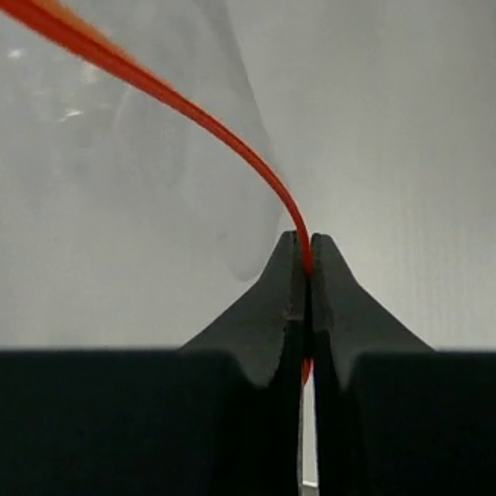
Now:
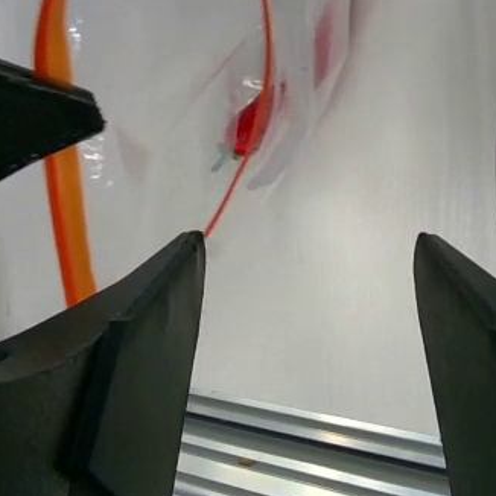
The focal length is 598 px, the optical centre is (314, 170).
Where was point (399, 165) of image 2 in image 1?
[435, 158]
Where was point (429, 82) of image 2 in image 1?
[479, 41]
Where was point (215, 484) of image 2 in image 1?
out of view
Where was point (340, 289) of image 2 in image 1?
hidden
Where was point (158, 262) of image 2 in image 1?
on the gripper
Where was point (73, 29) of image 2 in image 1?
out of view
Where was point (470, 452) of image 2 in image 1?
on the gripper
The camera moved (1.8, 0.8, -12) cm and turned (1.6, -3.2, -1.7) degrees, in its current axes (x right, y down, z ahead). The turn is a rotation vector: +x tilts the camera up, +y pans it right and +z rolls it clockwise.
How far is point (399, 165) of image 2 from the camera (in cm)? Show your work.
Same point in image 1: (435, 158)
Lens distortion: small
With the camera's turn undone = (435, 158) rotated by (-1.6, 3.2, 1.7) degrees = (470, 179)
Parallax in x = 470 - 399 = 71 px
Pixels from centre = 470 - 314 = 156 px
Depth = (focal length · move right - pixels from centre · move ahead) / parallax = (598 · 1.8 - 156 · (-12)) / 71 = (1076.4 - (-1872)) / 71 = 2948.4 / 71 = 41.5 cm
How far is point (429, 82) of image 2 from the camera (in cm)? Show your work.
Same point in image 1: (479, 41)
Lens distortion: small
With the camera's turn undone = (479, 41) rotated by (-1.6, 3.2, 1.7) degrees = (518, 62)
Parallax in x = 518 - 429 = 89 px
Pixels from centre = 518 - 314 = 204 px
Depth = (focal length · move right - pixels from centre · move ahead) / parallax = (598 · 1.8 - 204 · (-12)) / 89 = (1076.4 - (-2448)) / 89 = 3524.4 / 89 = 39.6 cm
